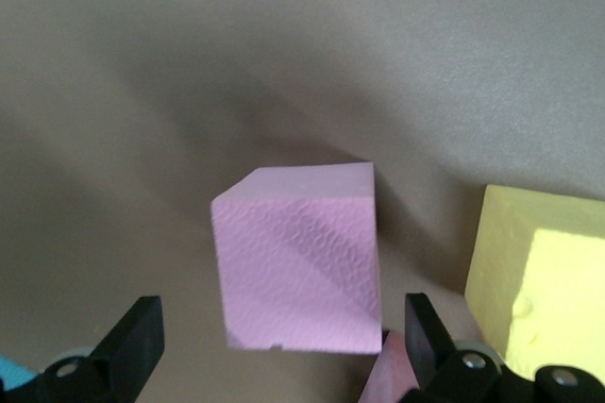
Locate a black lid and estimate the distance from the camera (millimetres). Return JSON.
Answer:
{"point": null, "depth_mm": null}
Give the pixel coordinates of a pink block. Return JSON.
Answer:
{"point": [300, 259]}
